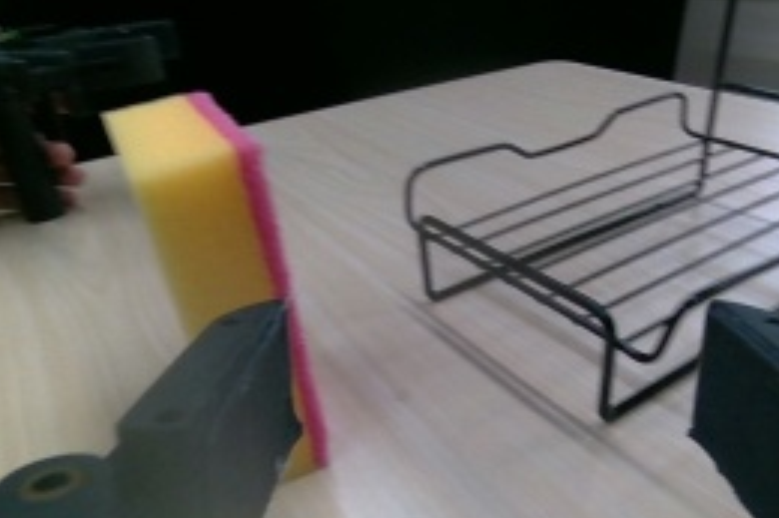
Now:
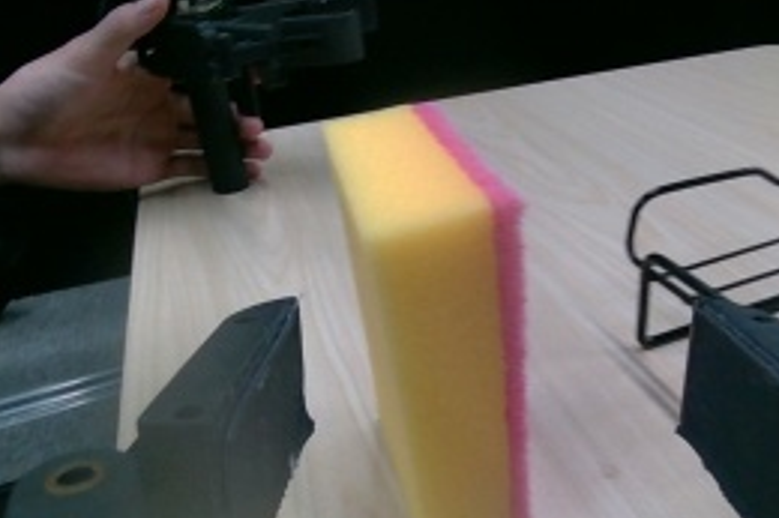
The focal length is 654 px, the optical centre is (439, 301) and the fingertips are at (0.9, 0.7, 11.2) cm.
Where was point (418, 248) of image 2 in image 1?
[179, 186]
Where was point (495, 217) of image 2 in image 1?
[241, 159]
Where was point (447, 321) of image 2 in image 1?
[215, 249]
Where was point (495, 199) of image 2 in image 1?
[239, 145]
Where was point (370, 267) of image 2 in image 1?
[141, 206]
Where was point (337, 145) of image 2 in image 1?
[116, 126]
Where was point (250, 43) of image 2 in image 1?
[46, 68]
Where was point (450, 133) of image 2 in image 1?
[212, 109]
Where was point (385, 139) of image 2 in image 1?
[155, 118]
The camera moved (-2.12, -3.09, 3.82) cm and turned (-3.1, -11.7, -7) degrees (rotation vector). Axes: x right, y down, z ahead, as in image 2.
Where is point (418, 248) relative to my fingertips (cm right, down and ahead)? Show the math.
In image 1: (179, 186)
Lens distortion: small
With the camera's turn undone = (179, 186) rotated by (3.1, 11.7, 7) degrees = (339, 135)
Parallax in y = 135 - 248 = -113 px
Pixels from centre = 135 - 301 = -166 px
Depth = (focal length * move down - pixels from centre * move ahead) / parallax = (654 * (-3.09) - (-166) * 3.82) / (-113) = (-2020.86 - (-634.12)) / (-113) = -1386.74 / (-113) = 12.3 cm
Right of the camera = (x - centre x) * depth / focal length = (418 - 439) * 12.3 / 654 = -0.4 cm
Down from the camera = (y - centre y) * depth / focal length = (248 - 301) * 12.3 / 654 = -1.0 cm
Offset = (right, down, depth) - fingertips = (-0.4, -1.0, 12.3) - (0.9, 0.7, 11.2) = (-1.3, -1.7, 1.1) cm
Between the fingers? no
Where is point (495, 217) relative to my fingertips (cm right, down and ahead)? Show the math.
In image 1: (241, 159)
Lens distortion: small
With the camera's turn undone = (241, 159) rotated by (3.1, 11.7, 7) degrees = (398, 113)
Parallax in y = 113 - 217 = -104 px
Pixels from centre = 113 - 301 = -188 px
Depth = (focal length * move down - pixels from centre * move ahead) / parallax = (654 * (-3.09) - (-188) * 3.82) / (-104) = (-2020.86 - (-718.16)) / (-104) = -1302.7 / (-104) = 12.5 cm
Right of the camera = (x - centre x) * depth / focal length = (495 - 439) * 12.5 / 654 = 1.1 cm
Down from the camera = (y - centre y) * depth / focal length = (217 - 301) * 12.5 / 654 = -1.6 cm
Offset = (right, down, depth) - fingertips = (1.1, -1.6, 12.5) - (0.9, 0.7, 11.2) = (0.2, -2.3, 1.3) cm
Between the fingers? no
